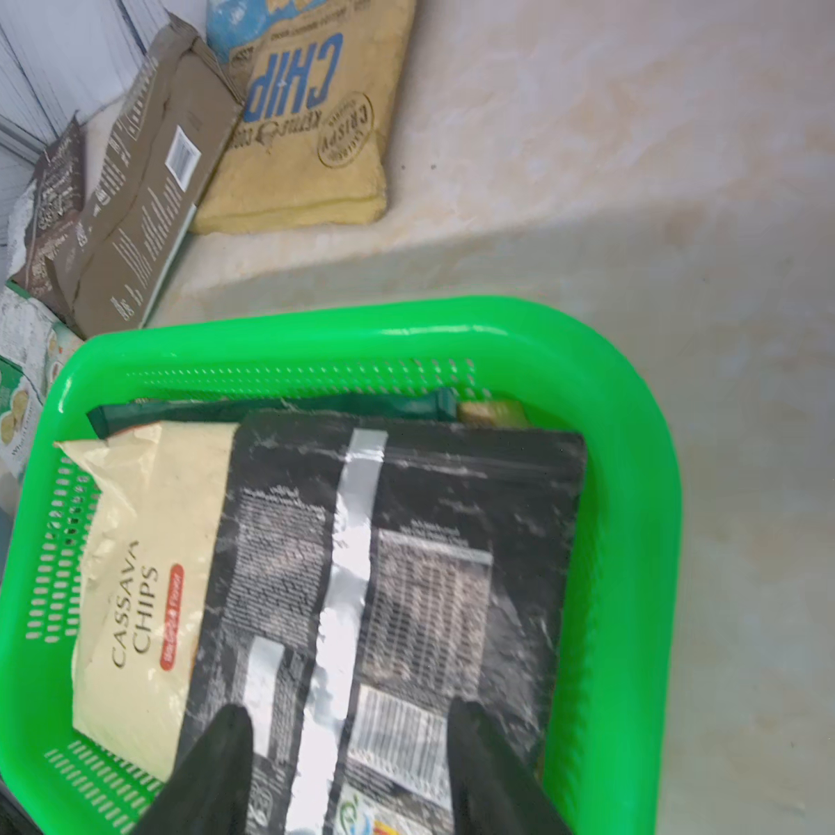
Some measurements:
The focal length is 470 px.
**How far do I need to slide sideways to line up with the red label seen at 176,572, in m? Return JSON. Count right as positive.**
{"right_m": -0.094}

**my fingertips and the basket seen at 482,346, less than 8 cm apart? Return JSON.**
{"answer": false}

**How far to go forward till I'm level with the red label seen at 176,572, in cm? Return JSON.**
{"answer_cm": 13.0}

